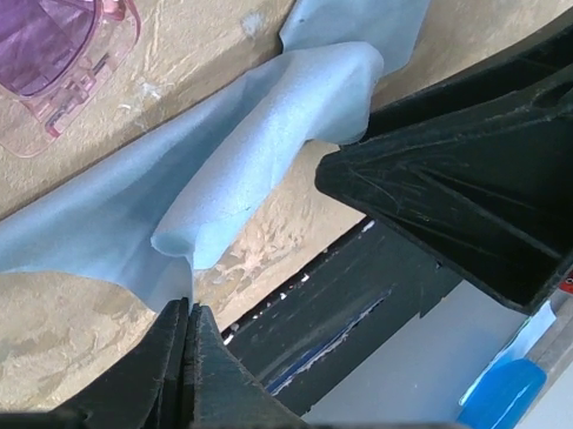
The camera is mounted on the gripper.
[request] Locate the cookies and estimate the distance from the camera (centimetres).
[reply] No cookies in this image
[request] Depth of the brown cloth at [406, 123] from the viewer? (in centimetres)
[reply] Can't see any brown cloth
[request] Find a crumpled light blue cloth. Give the pixel, then the depth in centimetres.
[reply] [227, 165], 14.3 cm
